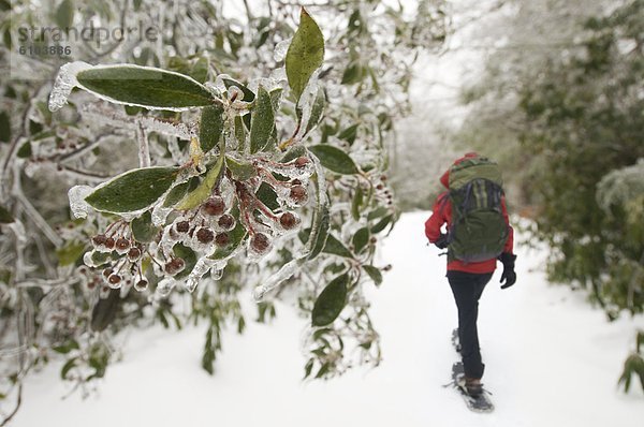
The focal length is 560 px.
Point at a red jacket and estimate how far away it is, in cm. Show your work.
Location: (447, 219)
Edge pixels: (440, 177), (488, 271)
Span in the image = √((488 − 440)² + (271 − 177)²) = 106 px
Physical span ≈ 76.7 cm
Depth = focal length × physical span ÷ span in the image = 560 × 76.7 ÷ 106 = 405.2 cm
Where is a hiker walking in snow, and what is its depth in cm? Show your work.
Location: (472, 247)
Edge pixels: (472, 152), (472, 395)
Span in the image = 395 − 152 = 243 px
Physical span ≈ 167.8 cm
Depth = focal length × physical span ÷ span in the image = 560 × 167.8 ÷ 243 = 386.7 cm
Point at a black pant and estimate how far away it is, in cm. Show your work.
Location: (469, 317)
Edge pixels: (466, 273), (472, 377)
Span in the image = √((472 − 466)² + (377 − 273)²) = 104 px
Physical span ≈ 74.8 cm
Depth = focal length × physical span ÷ span in the image = 560 × 74.8 ÷ 104 = 402.8 cm
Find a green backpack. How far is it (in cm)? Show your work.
Location: (476, 211)
Edge pixels: (476, 157), (477, 261)
Span in the image = √((477 − 476)² + (261 − 157)²) = 104 px
Physical span ≈ 70.7 cm
Depth = focal length × physical span ÷ span in the image = 560 × 70.7 ÷ 104 = 380.7 cm
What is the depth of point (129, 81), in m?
2.961
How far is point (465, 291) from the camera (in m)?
3.992
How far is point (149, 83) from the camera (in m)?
3.002
